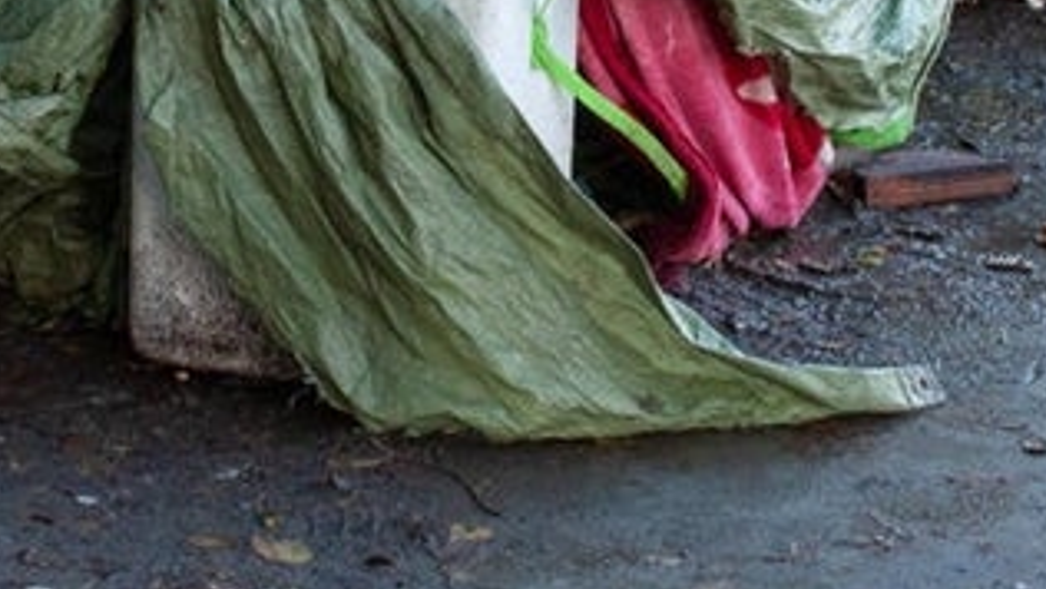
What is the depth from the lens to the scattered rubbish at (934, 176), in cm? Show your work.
Opposite edges: (854, 187), (1017, 169)
True size across the view ≈ 33.5 cm
Size in the image = √((1017 − 854)² + (187 − 169)²) = 164 px
Focal length ≈ 3130 px
Depth = focal length × true size / size in the image = 3130 × 33.5 / 164 = 639.4 cm
